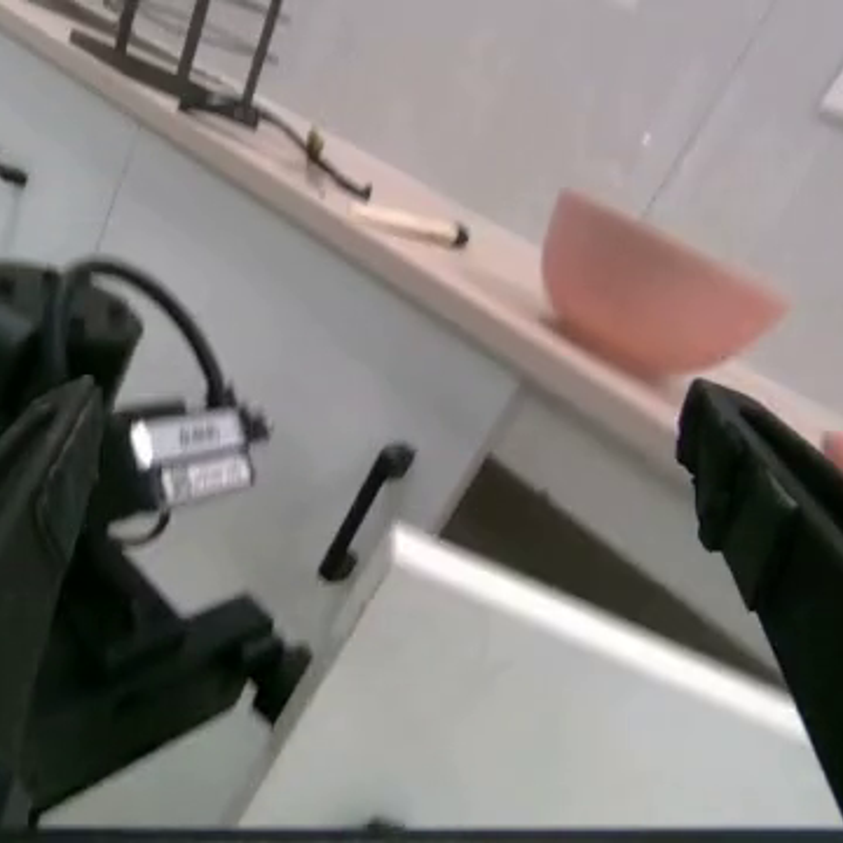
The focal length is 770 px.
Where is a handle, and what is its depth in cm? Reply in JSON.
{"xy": [396, 457], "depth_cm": 44.6}
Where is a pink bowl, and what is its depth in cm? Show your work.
Pixel: (656, 307)
Edge pixels: (544, 248), (737, 350)
Span in pixels = √((737 - 544)² + (350 - 248)²) = 218 px
Real span ≈ 12.0 cm
Distance from the camera = focal length · real span / span in pixels = 770 · 12.0 / 218 = 42.4 cm
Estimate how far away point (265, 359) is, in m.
0.527
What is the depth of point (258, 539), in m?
0.539
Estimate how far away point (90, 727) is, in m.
0.222
